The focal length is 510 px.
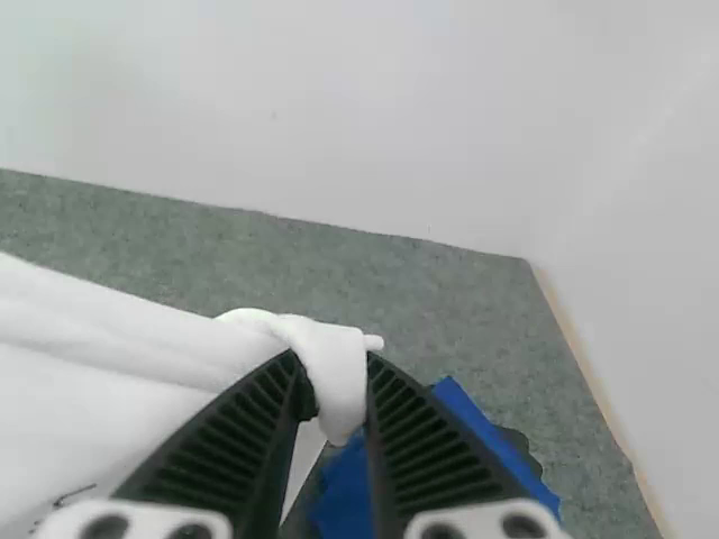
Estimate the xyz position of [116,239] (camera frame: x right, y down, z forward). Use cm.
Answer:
(-25.0, -3.0, 50.0)

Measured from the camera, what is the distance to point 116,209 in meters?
0.527

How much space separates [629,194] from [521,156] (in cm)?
13.1

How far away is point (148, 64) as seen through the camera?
18.24 inches

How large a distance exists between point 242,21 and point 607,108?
0.390 meters

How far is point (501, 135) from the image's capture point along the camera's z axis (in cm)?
56.3

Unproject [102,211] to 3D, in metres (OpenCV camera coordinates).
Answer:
(-0.272, -0.060, 0.519)

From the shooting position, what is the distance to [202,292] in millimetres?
491

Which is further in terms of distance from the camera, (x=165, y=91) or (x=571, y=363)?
(x=571, y=363)

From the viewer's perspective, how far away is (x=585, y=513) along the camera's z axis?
0.458 meters

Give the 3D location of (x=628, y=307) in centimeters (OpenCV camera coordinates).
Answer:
(29.1, 4.2, 57.2)

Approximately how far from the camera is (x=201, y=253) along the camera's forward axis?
524 millimetres

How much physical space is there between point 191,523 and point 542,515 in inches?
1.95

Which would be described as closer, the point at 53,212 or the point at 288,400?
the point at 288,400

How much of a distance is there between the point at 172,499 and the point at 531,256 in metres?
0.685

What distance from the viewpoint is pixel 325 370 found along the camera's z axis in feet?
0.401

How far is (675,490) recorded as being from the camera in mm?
493

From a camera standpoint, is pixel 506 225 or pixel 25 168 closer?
pixel 25 168

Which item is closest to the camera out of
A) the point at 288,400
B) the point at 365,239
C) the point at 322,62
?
the point at 288,400

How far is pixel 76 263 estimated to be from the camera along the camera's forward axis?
46.8 centimetres

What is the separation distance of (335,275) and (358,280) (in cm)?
2.8

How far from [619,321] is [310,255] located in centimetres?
36.1

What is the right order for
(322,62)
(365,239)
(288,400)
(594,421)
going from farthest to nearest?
1. (365,239)
2. (594,421)
3. (322,62)
4. (288,400)
